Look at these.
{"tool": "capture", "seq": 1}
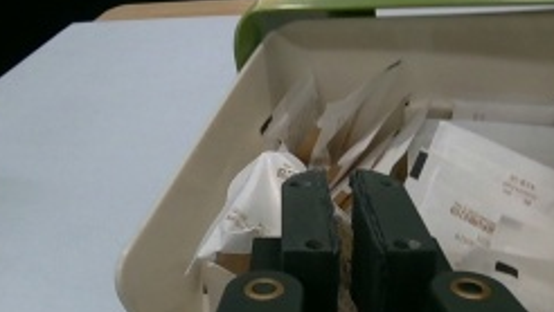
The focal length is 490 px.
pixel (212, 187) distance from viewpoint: 6.5in
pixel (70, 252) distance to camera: 11.9in
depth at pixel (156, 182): 13.3in
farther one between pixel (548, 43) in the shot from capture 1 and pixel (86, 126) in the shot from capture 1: Pixel (86, 126) in the shot from capture 1
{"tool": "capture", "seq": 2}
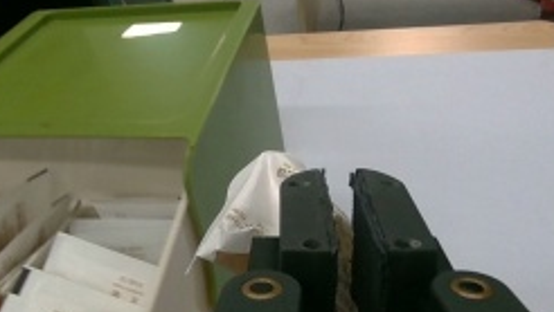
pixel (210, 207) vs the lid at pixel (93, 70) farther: The lid at pixel (93, 70)
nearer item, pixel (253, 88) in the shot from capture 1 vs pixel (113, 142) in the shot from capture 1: Pixel (253, 88) in the shot from capture 1
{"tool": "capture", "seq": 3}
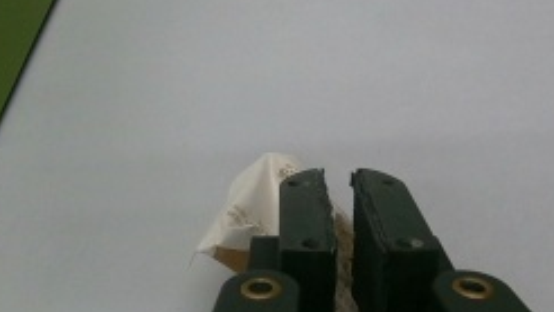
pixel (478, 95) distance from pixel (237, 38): 3.5in
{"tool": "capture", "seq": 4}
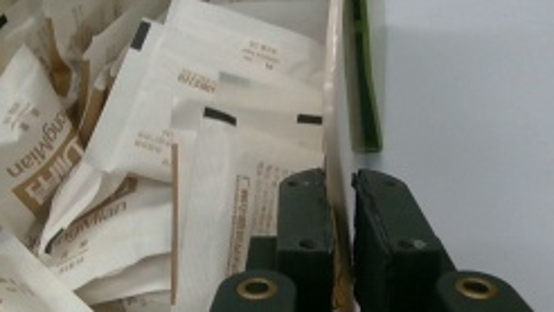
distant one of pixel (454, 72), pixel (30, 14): Pixel (454, 72)
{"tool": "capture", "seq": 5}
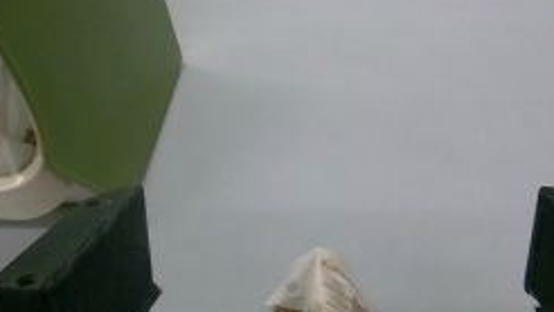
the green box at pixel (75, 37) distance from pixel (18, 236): 4.2in
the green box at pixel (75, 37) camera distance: 7.6in
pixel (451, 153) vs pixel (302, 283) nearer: Pixel (302, 283)
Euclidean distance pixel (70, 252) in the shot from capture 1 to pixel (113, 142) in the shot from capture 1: 4.3in
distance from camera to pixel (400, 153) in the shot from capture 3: 5.7in
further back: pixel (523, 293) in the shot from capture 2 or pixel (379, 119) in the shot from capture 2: Pixel (379, 119) in the shot from capture 2
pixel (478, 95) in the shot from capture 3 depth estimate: 6.1in
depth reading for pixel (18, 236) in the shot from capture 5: 9.4in
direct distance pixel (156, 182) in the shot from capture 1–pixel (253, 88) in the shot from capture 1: 6.8in
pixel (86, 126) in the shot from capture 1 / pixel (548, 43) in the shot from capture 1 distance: 13.9in
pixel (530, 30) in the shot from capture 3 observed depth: 6.8in
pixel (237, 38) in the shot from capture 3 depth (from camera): 7.4in
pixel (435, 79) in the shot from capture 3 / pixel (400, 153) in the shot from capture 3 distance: 1.3in
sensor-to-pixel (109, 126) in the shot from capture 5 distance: 8.6in
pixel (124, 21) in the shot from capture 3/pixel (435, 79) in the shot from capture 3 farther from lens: Pixel (124, 21) in the shot from capture 3
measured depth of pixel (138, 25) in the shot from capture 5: 9.8in
